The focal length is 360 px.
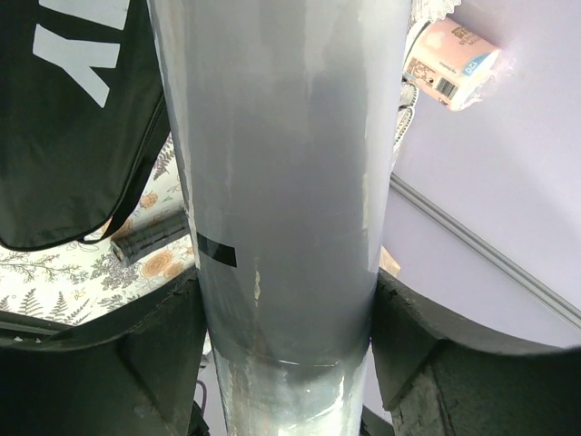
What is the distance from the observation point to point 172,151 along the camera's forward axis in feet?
1.086

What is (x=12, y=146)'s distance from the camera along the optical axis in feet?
0.692

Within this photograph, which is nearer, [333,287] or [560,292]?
[333,287]

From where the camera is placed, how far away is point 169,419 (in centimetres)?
9.5

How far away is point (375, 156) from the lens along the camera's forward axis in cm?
9.0

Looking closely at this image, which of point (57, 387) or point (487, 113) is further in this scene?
point (487, 113)

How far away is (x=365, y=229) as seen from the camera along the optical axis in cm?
9.7

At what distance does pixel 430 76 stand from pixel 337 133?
22.48 inches

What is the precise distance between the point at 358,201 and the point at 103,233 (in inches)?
12.26

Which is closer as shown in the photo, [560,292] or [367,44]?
[367,44]

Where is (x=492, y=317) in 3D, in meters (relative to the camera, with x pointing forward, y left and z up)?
(0.889, -0.509, -0.243)

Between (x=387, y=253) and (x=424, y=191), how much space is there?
212mm

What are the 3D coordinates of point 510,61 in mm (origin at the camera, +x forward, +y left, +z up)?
(561, -351, 257)

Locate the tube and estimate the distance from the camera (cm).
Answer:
(282,182), 8.2 cm

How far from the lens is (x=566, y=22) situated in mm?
472

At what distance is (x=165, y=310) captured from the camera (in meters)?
0.091

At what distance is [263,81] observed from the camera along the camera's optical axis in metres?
0.073

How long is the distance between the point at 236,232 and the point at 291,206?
0.016m
